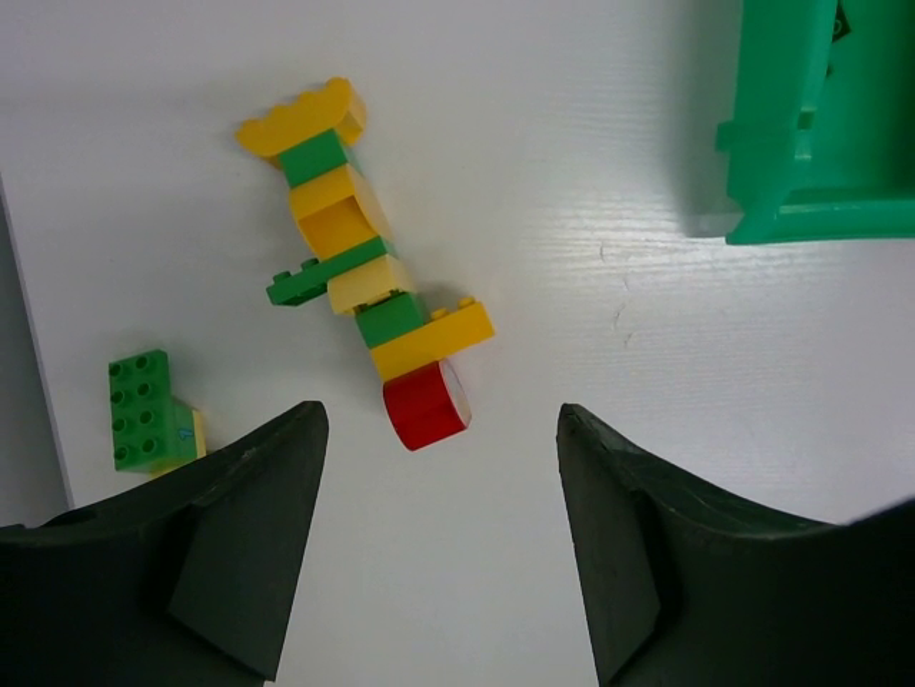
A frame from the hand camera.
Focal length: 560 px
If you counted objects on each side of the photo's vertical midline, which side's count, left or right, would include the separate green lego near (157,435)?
left
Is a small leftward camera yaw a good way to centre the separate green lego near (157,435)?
yes
